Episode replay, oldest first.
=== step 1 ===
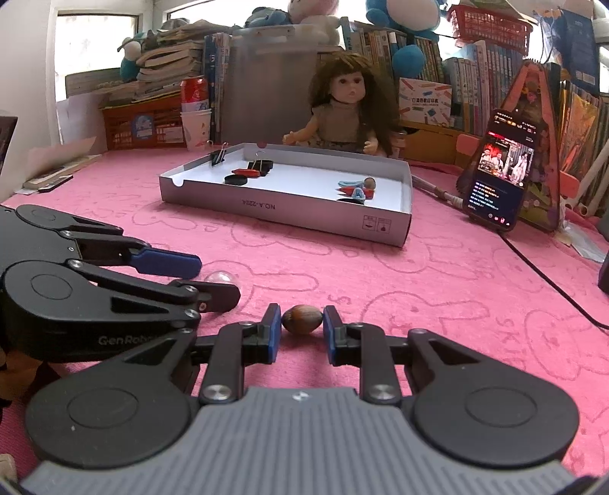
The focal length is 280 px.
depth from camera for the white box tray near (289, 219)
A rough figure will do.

289mm.

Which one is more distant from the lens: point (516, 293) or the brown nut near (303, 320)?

Point (516, 293).

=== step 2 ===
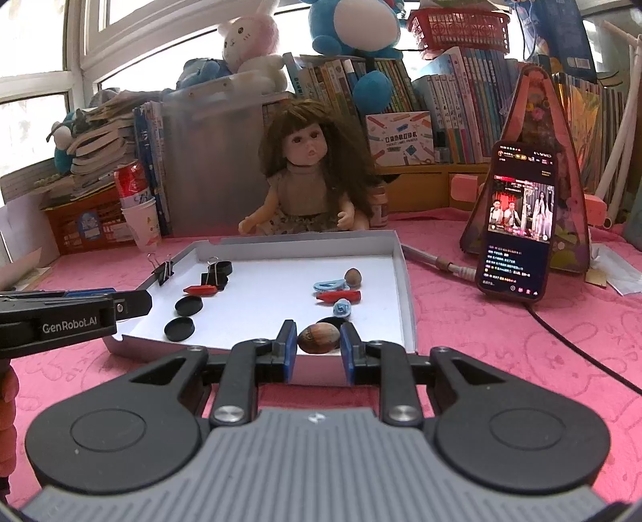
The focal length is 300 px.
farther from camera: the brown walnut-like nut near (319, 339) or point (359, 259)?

Point (359, 259).

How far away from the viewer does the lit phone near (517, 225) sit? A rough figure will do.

259mm.

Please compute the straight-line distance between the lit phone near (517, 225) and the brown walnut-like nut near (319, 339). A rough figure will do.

247mm.

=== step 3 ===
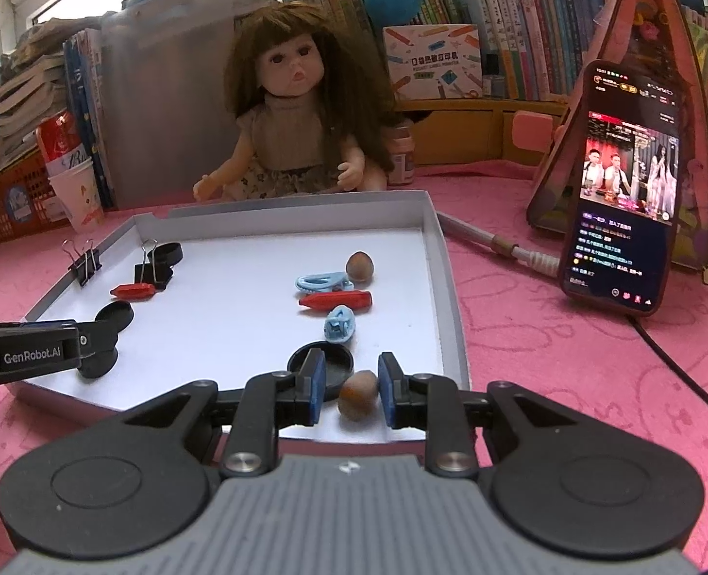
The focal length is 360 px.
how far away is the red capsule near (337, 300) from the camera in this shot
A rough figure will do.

227mm.

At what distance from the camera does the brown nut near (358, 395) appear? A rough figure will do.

151mm.

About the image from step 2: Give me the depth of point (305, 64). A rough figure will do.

503mm.

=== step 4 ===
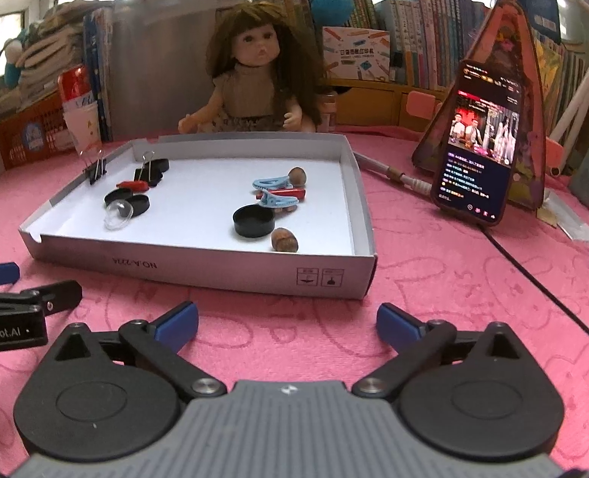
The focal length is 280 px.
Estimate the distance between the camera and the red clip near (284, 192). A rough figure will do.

259mm.

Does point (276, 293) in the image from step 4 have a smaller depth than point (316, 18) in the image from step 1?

Yes.

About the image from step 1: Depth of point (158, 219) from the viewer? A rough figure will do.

301mm.

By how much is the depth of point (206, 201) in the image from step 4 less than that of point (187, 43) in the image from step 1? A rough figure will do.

278mm.

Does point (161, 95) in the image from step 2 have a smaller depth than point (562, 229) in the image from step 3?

No.

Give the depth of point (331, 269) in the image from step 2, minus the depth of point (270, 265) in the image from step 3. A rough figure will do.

93mm.

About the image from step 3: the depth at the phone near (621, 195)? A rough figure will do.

181mm.

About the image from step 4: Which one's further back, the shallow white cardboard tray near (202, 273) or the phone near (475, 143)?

The phone.

